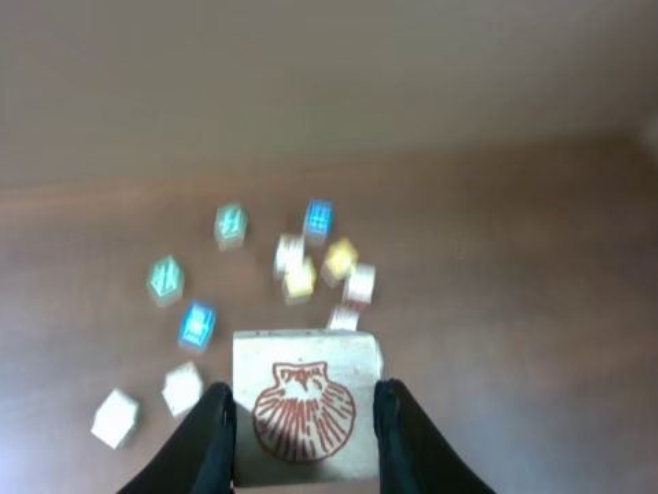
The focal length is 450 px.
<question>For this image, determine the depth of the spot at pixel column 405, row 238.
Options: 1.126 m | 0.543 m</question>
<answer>0.543 m</answer>
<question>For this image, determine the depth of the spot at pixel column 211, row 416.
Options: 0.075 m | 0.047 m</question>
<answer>0.075 m</answer>
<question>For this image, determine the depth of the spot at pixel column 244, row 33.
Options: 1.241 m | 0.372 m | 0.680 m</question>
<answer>0.372 m</answer>
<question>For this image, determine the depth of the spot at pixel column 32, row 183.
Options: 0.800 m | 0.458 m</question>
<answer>0.458 m</answer>
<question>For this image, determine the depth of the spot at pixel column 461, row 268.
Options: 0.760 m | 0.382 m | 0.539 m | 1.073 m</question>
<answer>0.539 m</answer>
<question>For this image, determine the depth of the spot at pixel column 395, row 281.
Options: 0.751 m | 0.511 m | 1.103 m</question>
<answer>0.511 m</answer>
